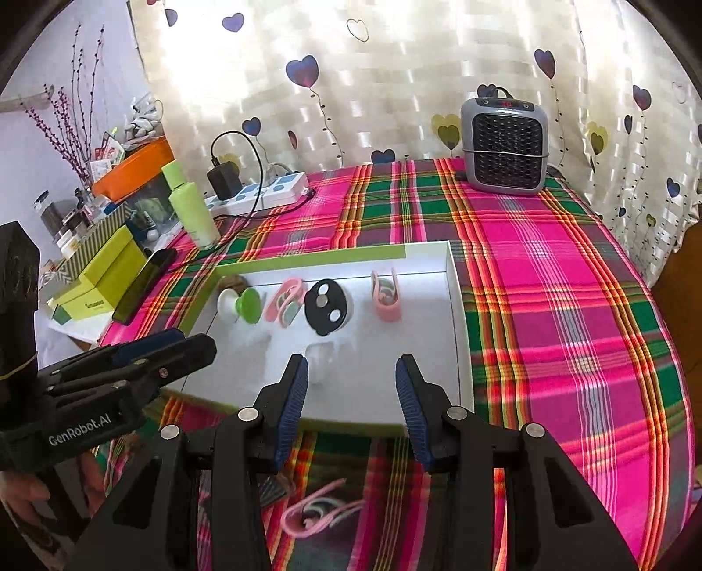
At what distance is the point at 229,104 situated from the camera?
433 millimetres

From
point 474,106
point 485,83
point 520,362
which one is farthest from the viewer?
point 485,83

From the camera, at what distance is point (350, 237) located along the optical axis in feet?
0.989

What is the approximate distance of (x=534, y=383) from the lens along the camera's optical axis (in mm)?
147

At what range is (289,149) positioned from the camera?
500 millimetres

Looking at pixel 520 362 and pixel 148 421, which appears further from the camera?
pixel 148 421

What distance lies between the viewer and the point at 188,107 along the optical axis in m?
0.425

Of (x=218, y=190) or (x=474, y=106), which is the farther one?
(x=218, y=190)

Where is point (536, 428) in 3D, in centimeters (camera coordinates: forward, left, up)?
(6.3, -6.0, -4.3)

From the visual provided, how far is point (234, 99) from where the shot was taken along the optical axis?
42.4 cm

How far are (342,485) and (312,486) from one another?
0.81 inches

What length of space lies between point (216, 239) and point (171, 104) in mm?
383

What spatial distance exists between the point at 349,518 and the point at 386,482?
1.31 inches

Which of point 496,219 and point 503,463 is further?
point 496,219

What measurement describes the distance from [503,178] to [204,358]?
37.1 cm

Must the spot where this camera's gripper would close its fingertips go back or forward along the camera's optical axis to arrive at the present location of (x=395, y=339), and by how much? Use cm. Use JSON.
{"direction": "forward", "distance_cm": 7.3}

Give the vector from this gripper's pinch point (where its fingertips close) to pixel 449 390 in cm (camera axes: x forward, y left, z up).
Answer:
(3.4, -6.5, -2.7)

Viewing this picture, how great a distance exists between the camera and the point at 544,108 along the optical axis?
333mm

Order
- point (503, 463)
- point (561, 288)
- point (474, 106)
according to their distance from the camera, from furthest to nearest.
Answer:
1. point (474, 106)
2. point (561, 288)
3. point (503, 463)

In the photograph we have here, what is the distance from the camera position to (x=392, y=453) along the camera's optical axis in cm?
14.5

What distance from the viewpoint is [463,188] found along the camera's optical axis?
33.9 centimetres

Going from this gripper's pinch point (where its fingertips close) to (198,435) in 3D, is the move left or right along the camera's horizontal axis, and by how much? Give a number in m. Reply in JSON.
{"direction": "left", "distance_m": 0.047}

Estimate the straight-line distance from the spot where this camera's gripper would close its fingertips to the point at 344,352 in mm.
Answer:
76

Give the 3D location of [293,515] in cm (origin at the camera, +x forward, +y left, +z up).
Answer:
(11.6, 3.3, -12.8)

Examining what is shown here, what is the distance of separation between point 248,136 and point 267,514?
0.645m

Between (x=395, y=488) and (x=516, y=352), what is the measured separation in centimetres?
12.5

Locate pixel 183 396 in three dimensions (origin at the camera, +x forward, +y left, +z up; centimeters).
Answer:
(17.1, 12.9, -7.9)
